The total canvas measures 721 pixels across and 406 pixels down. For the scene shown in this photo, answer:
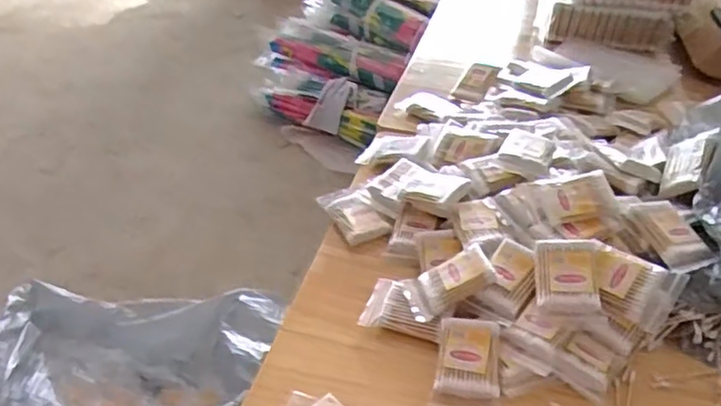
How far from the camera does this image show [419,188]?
2.272 ft

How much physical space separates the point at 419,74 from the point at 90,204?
0.899 m

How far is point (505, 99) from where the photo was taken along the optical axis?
86.9cm

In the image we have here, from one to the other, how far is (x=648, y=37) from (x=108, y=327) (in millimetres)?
1073

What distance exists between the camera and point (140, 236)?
1454 millimetres

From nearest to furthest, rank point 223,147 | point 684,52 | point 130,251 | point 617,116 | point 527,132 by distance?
point 527,132 < point 617,116 < point 684,52 < point 130,251 < point 223,147

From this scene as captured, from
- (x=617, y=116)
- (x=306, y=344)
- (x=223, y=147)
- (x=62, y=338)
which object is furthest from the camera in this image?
(x=223, y=147)

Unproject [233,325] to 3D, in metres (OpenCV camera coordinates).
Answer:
(-0.212, 0.204, 1.030)

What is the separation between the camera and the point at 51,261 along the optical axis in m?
1.344

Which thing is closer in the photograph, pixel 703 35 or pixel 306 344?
pixel 306 344

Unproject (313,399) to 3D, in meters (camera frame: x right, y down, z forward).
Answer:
(-0.042, 0.174, 0.546)

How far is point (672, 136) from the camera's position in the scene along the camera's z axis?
0.742m

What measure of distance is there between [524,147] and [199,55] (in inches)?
54.02

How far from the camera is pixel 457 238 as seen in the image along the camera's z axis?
0.649m

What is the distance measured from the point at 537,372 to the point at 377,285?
0.602 ft

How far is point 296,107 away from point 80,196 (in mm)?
606

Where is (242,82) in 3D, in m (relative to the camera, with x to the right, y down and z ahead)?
(-0.344, -0.348, 1.796)

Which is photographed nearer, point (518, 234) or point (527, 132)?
point (518, 234)

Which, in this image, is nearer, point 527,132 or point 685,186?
point 685,186

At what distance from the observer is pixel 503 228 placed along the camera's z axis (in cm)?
64.3

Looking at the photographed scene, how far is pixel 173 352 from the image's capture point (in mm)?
1092

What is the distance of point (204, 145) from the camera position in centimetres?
165.0

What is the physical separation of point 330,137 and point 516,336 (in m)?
1.203
